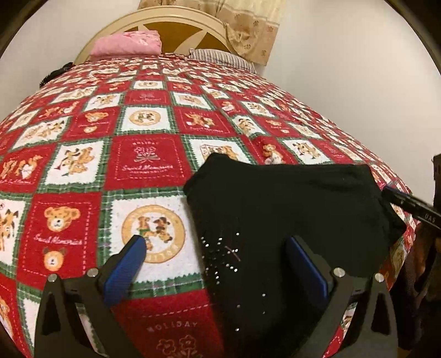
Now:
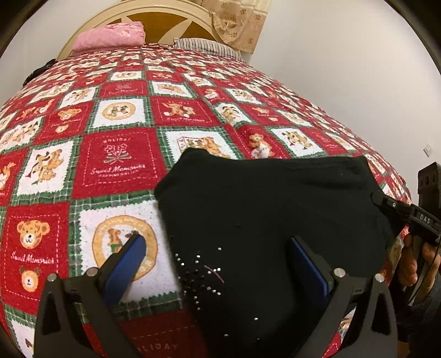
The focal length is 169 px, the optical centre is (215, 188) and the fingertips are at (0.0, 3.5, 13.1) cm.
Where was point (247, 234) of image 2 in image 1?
[263, 226]
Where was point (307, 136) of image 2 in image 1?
[315, 147]
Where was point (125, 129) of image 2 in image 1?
[152, 134]
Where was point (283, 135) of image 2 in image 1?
[293, 146]
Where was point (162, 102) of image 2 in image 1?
[184, 112]
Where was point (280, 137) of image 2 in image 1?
[291, 148]
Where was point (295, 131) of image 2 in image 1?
[305, 142]
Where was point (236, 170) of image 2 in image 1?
[255, 172]
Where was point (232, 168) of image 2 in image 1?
[252, 171]
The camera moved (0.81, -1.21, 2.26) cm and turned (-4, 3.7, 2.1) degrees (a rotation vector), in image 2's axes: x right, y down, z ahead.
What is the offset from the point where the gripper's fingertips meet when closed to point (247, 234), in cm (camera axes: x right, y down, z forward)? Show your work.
Same point in image 1: (263, 226)
Lens distortion: small
Corrected for the turn = (263, 226) rotated by (4, -3.7, -2.1) degrees = (252, 212)
Shift in y = 212 - 234 = -22 px
Pixels from centre = 212 - 188 = 24 px
Depth = (focal length * move down - pixels from centre * move ahead) / shift = (169 * (-1.21) - 24 * 2.26) / (-22) = (-204.49 - 54.24) / (-22) = -258.73 / (-22) = 11.8 cm
Right of the camera: about 2.4 cm
Down from the camera: about 3.3 cm
Offset = (right, down, depth) - fingertips = (2.4, 3.3, 11.8) - (0.0, 3.5, 13.1) = (2.4, -0.2, -1.3) cm
Is that point where the fingertips would close? maybe
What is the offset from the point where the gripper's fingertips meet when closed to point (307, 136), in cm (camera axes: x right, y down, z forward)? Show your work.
Same point in image 1: (315, 147)
Lens distortion: too large to triangulate
Depth: about 27.2 cm
Right of the camera: about 17.2 cm
Down from the camera: about -9.7 cm
Offset = (right, down, depth) - fingertips = (17.2, -9.7, 27.2) - (0.0, 3.5, 13.1) = (17.2, -13.2, 14.1) cm
Is that point where the fingertips would close? no
